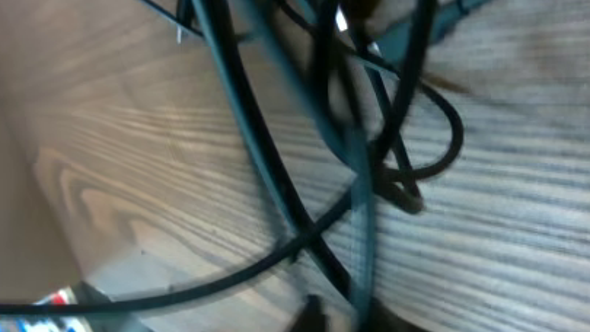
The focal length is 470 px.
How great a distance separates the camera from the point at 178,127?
0.309 m

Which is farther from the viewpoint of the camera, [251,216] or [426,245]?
[251,216]

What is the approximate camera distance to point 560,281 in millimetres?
150

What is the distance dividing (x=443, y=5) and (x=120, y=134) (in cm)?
31.5

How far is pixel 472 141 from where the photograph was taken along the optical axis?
0.153 meters

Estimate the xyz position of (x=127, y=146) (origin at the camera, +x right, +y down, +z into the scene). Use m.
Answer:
(-0.132, -0.016, 0.391)

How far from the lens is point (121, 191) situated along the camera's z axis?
45.2 cm

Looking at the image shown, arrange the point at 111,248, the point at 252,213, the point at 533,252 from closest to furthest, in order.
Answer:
1. the point at 533,252
2. the point at 252,213
3. the point at 111,248

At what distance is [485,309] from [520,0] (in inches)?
4.67

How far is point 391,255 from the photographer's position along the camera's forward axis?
208 mm

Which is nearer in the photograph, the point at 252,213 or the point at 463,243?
the point at 463,243

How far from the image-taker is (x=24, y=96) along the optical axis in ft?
1.874

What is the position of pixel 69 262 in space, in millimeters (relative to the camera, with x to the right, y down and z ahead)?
(-342, 147, 768)

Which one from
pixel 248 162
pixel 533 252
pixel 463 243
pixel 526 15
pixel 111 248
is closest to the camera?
pixel 526 15

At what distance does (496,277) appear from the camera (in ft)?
0.557

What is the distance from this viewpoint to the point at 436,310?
202mm

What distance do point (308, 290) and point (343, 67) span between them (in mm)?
148

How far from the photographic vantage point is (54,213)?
0.735 metres

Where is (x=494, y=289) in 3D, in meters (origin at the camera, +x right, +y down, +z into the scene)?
(0.075, 0.047, 0.173)

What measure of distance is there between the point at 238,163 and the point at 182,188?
3.49 inches

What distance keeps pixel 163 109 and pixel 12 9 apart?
0.256 metres

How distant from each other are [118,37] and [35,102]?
0.283m
